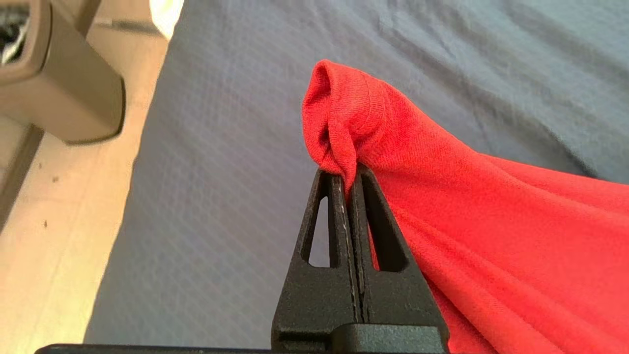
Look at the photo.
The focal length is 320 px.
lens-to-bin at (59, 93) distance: 75.5 centimetres
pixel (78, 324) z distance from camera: 81.1 centimetres
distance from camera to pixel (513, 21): 24.6 centimetres
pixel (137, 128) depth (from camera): 97.0 centimetres
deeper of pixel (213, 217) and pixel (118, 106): Pixel (118, 106)
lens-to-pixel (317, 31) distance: 24.8 centimetres
